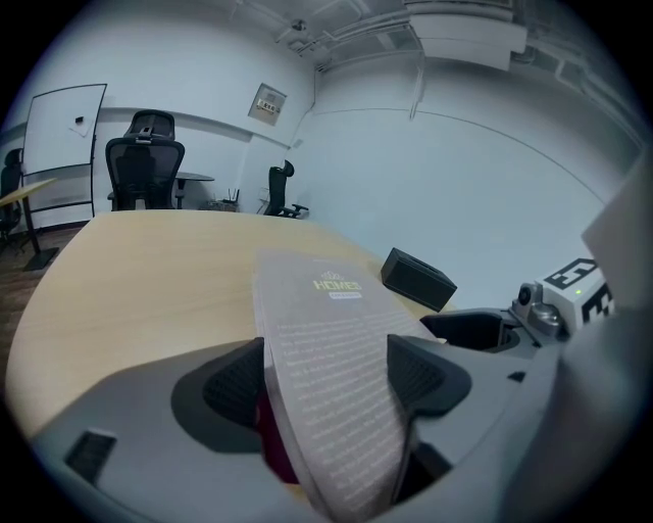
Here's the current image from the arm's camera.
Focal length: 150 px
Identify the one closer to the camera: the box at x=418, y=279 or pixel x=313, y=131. Comparing the box at x=418, y=279 with pixel x=313, y=131, the nearer to the camera is the box at x=418, y=279.
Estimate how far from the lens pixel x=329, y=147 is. Pixel x=329, y=147 appears at a camera distance of 175.2 cm.
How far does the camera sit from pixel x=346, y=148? The distance between the lens and pixel x=346, y=148 is 159.6 cm.
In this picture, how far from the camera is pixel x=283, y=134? Relative to the camera, pixel x=283, y=134 sits at a depth of 192.4 cm.
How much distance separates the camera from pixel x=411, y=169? The estimated depth of pixel x=411, y=169 from the camera is 119.2 cm.
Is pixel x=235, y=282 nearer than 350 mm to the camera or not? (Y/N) Y.
